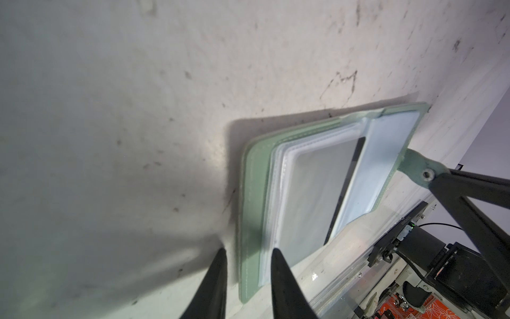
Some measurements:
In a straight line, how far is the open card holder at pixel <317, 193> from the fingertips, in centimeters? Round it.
around 5 cm
